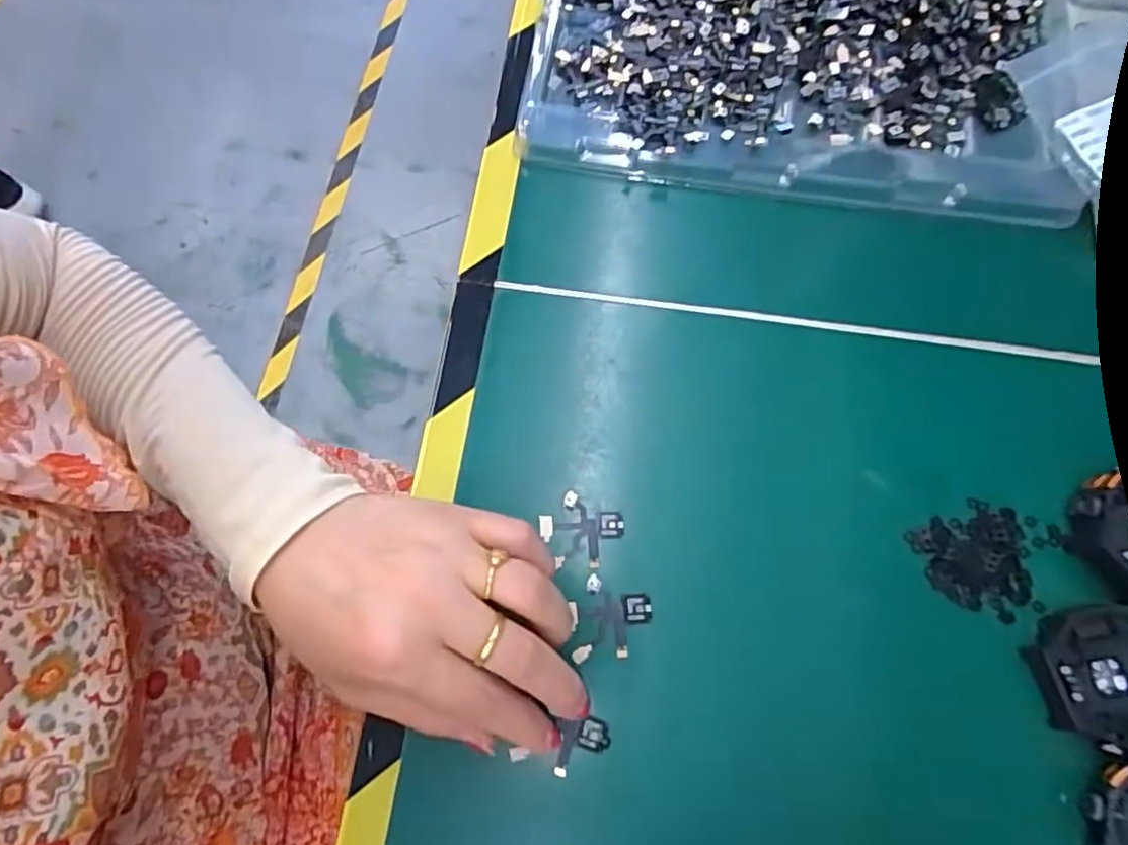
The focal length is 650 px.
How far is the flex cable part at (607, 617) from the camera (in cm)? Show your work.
Opposite edges: (590, 578), (590, 660)
True size ≈ 3.3 cm
Apparent size = 660 − 578 = 82 px
Depth = focal length × true size ÷ apparent size = 650 × 3.3 ÷ 82 = 26.2 cm
